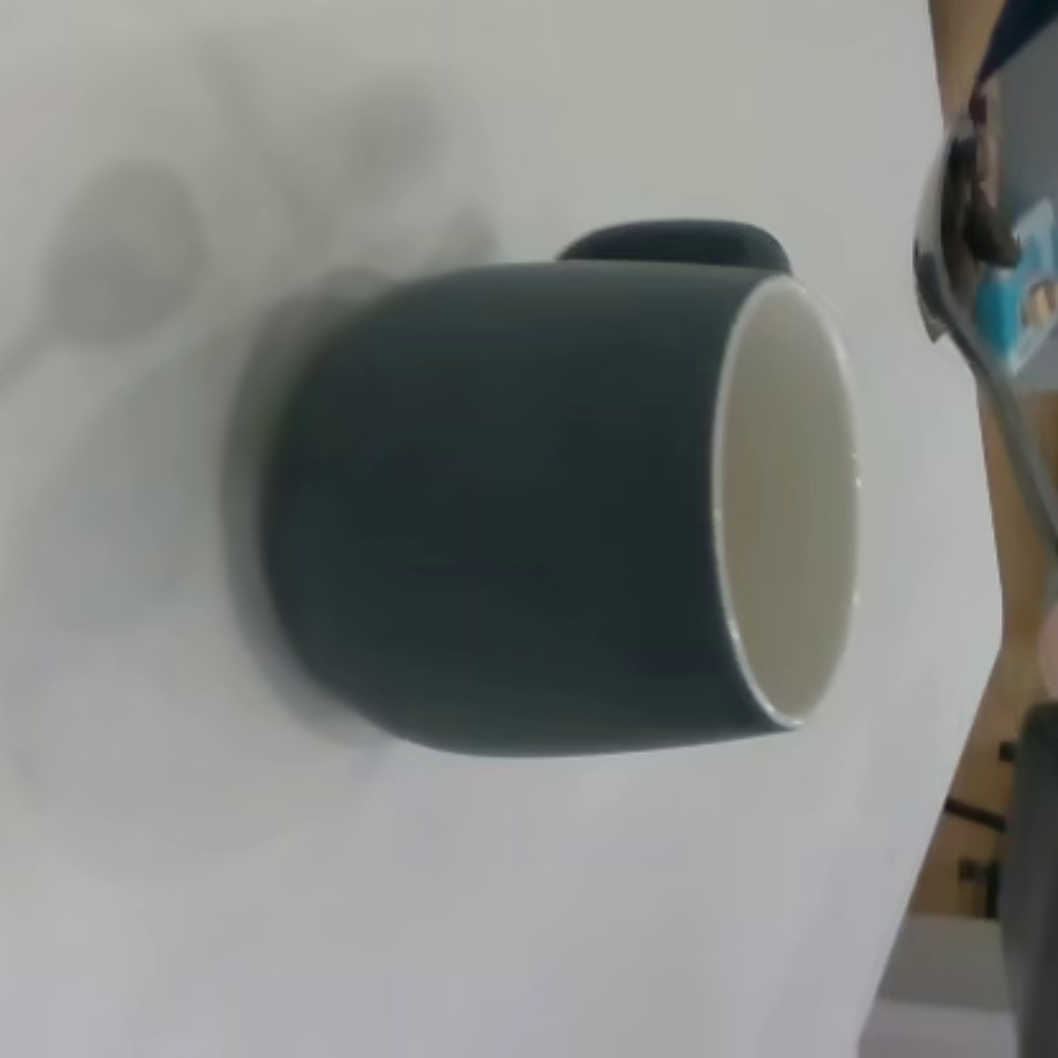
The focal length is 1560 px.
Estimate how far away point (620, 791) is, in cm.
40.8
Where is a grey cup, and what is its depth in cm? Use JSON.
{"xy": [518, 495], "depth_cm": 24.9}
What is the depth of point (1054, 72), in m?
1.397
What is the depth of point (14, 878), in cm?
23.0
